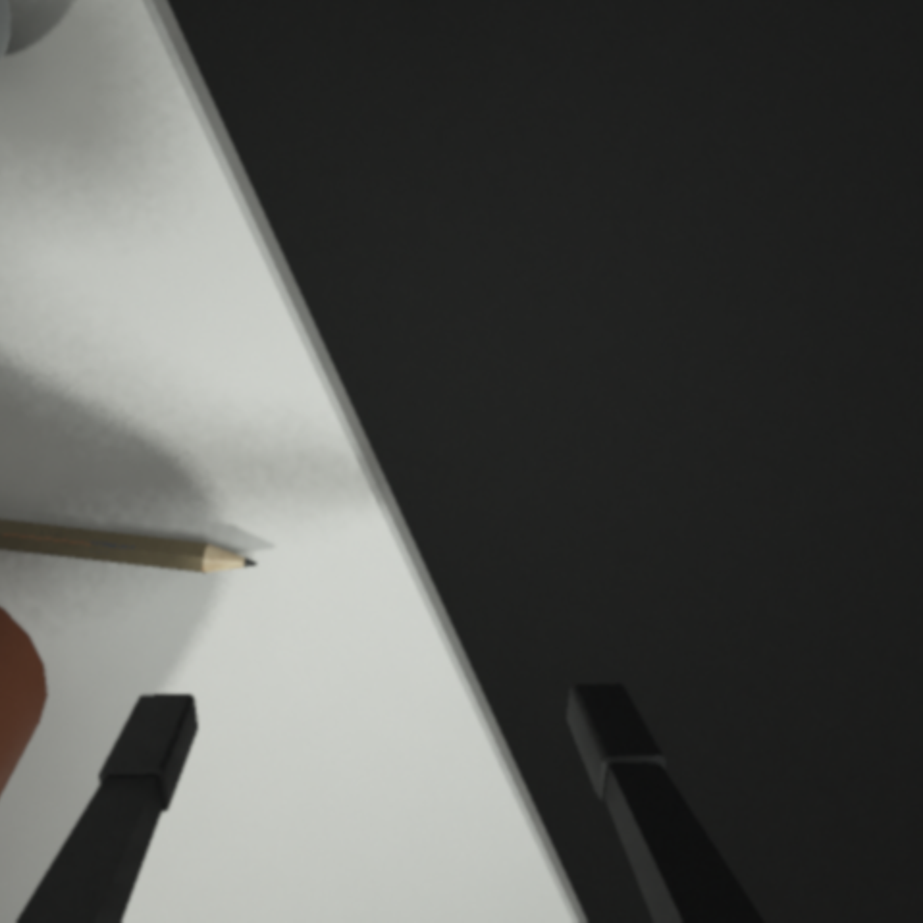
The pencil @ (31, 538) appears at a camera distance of 187 millimeters.
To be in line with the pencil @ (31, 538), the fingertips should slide 103 millimeters left.
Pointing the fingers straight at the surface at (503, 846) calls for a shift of 46 millimeters right and 143 millimeters down.
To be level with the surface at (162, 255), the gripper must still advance 94 millimeters.
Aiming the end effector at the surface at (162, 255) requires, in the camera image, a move up.
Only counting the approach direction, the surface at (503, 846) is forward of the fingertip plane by 94 millimeters.
